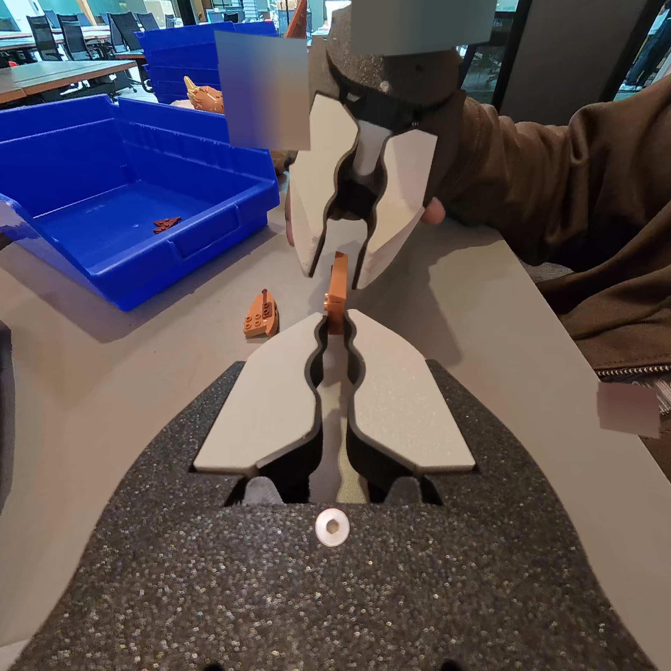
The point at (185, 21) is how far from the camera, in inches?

41.8

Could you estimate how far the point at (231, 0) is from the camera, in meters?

4.319

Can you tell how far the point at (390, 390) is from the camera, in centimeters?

8.3

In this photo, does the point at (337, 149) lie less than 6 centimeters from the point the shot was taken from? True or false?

false

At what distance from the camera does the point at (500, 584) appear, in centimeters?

4.3

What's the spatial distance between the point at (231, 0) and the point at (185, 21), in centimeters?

522.2

